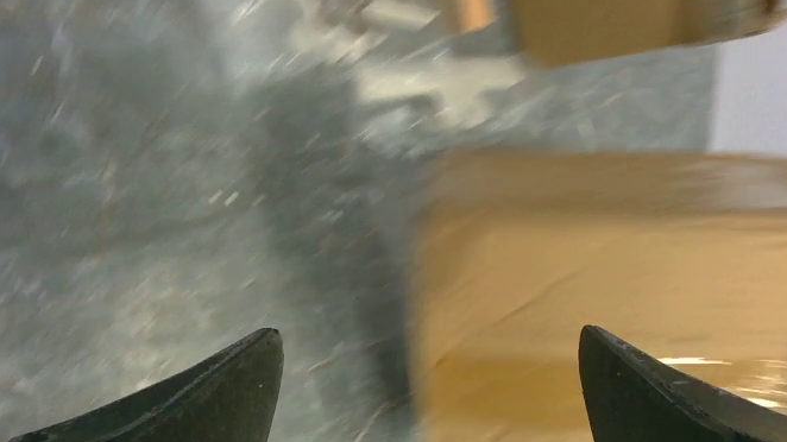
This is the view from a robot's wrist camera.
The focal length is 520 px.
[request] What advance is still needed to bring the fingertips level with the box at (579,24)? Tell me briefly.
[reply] Close to 26.6 cm.
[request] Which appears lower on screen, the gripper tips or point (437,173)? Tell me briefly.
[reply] The gripper tips are lower in the image.
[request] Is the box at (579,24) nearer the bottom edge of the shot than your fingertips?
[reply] Nope.
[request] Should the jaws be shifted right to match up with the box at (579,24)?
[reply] Yep.
